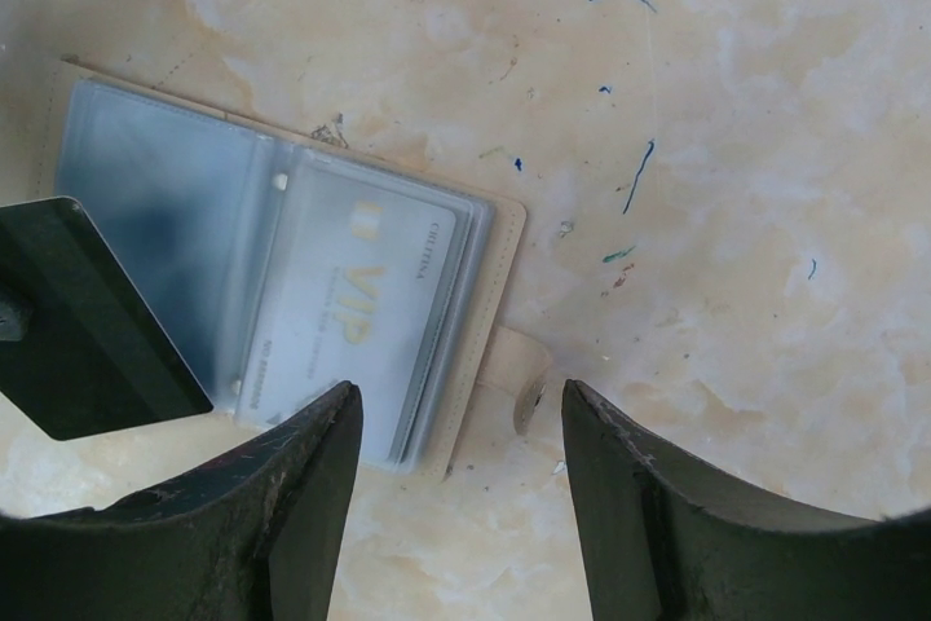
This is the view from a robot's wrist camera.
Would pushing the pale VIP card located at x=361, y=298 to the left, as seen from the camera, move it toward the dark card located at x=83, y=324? yes
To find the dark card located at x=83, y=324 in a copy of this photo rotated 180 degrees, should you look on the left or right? right
